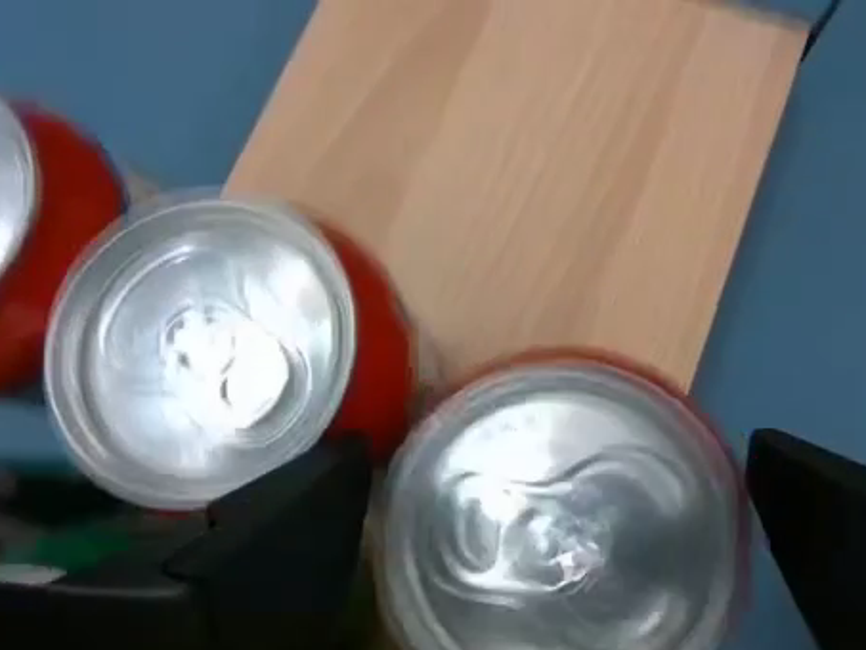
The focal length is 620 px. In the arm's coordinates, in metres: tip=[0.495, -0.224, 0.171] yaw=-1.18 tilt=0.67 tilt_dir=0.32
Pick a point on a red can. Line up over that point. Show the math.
Red can: pixel (557, 526)
Where the gripper would land: (558, 458)
Gap right in the image ≈ -0.001 m
Gap up in the image ≈ -0.011 m
Image right, in the arm's axes = (cos(yaw), sin(yaw)) = (cos(-1.18), sin(-1.18)) = (0.381, -0.925)
Image up, in the arm's axes = (-sin(yaw), cos(yaw)) = (0.925, 0.381)
Move = gap right × image right + gap up × image up = -0.001 × (0.381, -0.925) + (-0.011) × (0.925, 0.381) = (-0.011, -0.003) m
Goal = tip + move = (0.495, -0.224) + (-0.011, -0.003) = (0.484, -0.227) m
Distance to move = √((-0.011)² + (-0.003)²) = 0.011 m
Lined up before the move (within 0.02 m)? 0.011 < 0.02, so yes
